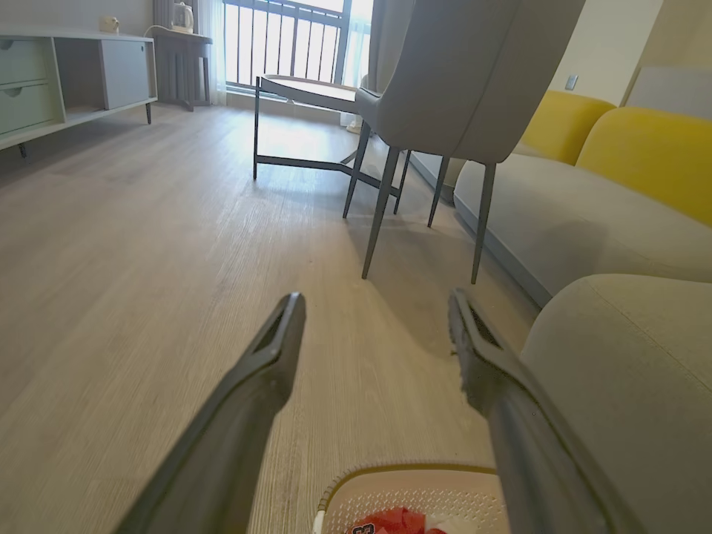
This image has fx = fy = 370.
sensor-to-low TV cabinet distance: 4.2 feet
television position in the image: no television in view
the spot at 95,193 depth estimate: 4.7 feet
